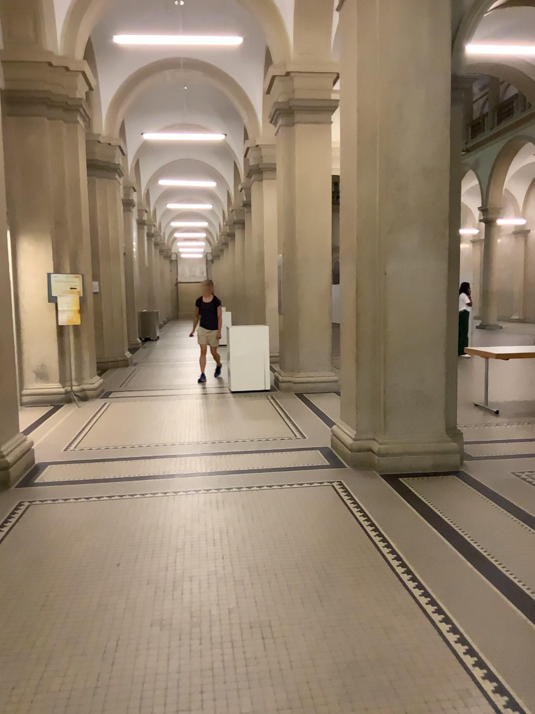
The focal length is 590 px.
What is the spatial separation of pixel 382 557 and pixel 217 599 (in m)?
0.97

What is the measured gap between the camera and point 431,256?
15.8ft

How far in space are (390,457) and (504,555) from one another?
1602mm

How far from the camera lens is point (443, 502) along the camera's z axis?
4.11 metres

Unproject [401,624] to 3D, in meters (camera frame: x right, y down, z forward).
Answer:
(0.58, 1.19, 2.61)

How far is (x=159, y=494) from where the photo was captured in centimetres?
438

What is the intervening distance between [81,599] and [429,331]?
3289 millimetres

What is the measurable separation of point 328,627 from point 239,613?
42cm

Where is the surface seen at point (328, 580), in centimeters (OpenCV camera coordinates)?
(31, 115, 303)

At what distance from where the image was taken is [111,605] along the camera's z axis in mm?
2814

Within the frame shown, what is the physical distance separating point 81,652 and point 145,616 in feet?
1.10

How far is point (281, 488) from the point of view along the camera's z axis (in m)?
4.48

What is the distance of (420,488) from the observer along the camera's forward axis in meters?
4.42

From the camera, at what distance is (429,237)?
15.8ft

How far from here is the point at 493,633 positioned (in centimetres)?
253

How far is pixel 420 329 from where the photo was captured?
485 cm

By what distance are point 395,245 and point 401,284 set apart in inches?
12.6

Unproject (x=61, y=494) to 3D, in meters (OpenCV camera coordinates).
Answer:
(-1.54, 1.03, 4.39)
